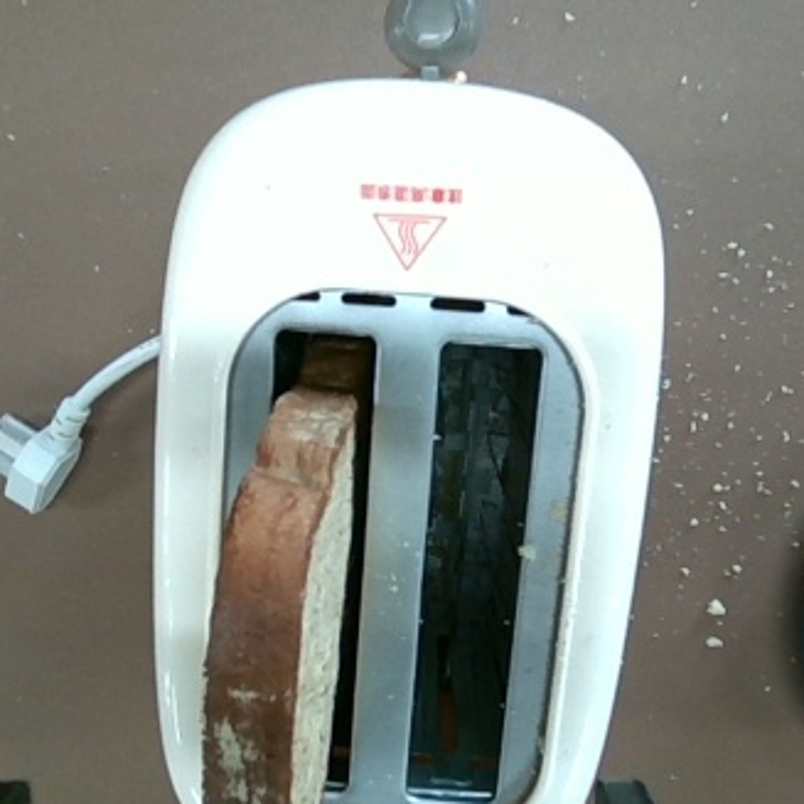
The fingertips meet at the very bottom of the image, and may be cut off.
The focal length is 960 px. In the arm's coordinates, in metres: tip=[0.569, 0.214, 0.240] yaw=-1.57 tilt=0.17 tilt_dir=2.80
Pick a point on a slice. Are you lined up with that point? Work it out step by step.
Slice: at (279, 655)
Spot straight below the gripper: (357, 588)
Error right in the image ≈ -0.009 m
Error up in the image ≈ 0.017 m, ignoring height (the point only appears below the landing spot because of the viewpoint)
Image right, in the arm's axes = (cos(yaw), sin(yaw)) = (cos(-1.57), sin(-1.57)) = (0.001, -1.000)
Image up, in the arm's axes = (-sin(yaw), cos(yaw)) = (1.000, 0.001)
Move = error right × image right + error up × image up = -0.009 × (0.001, -1.000) + 0.017 × (1.000, 0.001) = (0.017, 0.009) m
Target = tip + move = (0.569, 0.214) + (0.017, 0.009) = (0.586, 0.223) m
Distance to move = √(0.017² + 0.009²) = 0.019 m
Lined up (within 0.02 m)? 0.019 < 0.02, so yes
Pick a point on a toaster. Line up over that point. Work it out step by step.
Toaster: at (606, 330)
Spot straight below the gripper: (357, 588)
Error right in the image ≈ 0.063 m
Error up in the image ≈ 0.068 m
Image right, in the arm's axes = (cos(yaw), sin(yaw)) = (cos(-1.57), sin(-1.57)) = (0.001, -1.000)
Image up, in the arm's axes = (-sin(yaw), cos(yaw)) = (1.000, 0.001)
Move = error right × image right + error up × image up = 0.063 × (0.001, -1.000) + 0.068 × (1.000, 0.001) = (0.068, -0.063) m
Target = tip + move = (0.569, 0.214) + (0.068, -0.063) = (0.637, 0.151) m
Distance to move = √(0.068² + (-0.063)²) = 0.093 m
Already lined up (within 0.02 m)? 0.093 ≥ 0.02, so no
